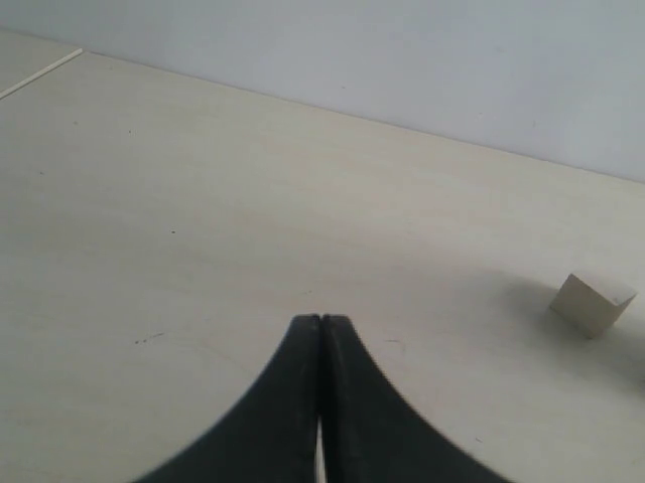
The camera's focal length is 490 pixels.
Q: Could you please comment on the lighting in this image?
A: Dim, soft and slightly uneven
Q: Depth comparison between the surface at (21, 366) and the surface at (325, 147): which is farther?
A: The surface at (325, 147)
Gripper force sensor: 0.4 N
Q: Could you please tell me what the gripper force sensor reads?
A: 0.4 N
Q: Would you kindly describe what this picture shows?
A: A dark gripper points over a mostly bare, pale tabletop with a small beige box-like block on the right and a plain light wall behind.
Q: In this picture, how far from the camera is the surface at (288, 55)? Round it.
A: 25 inches
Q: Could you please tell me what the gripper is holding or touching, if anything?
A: The gripper does not appear to be holding anything.
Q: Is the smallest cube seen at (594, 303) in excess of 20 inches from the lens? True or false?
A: False
